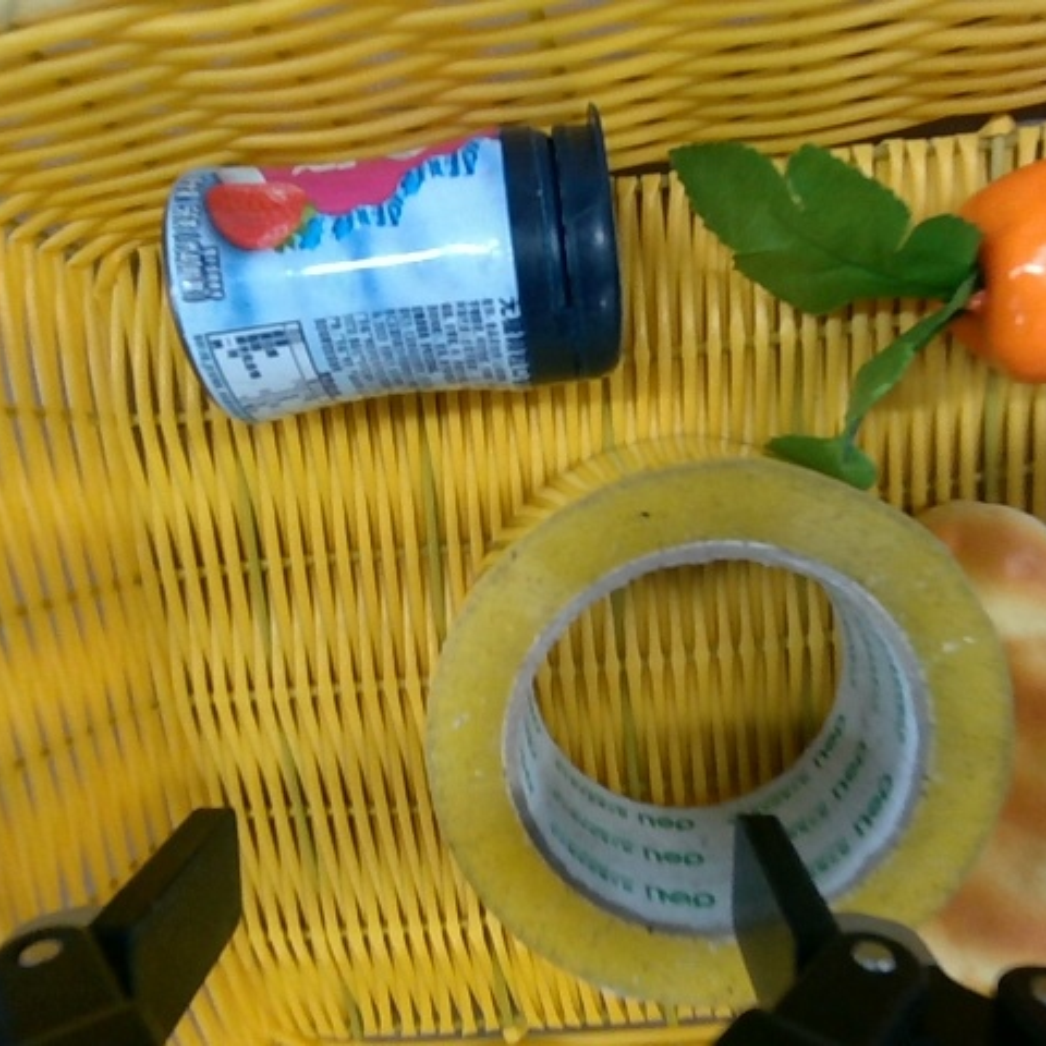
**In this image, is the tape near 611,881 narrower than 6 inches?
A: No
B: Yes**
B

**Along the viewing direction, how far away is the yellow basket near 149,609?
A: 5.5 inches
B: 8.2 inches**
B

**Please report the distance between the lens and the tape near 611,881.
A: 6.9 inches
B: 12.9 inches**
A

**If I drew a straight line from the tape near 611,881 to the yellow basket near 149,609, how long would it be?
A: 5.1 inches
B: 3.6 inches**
A

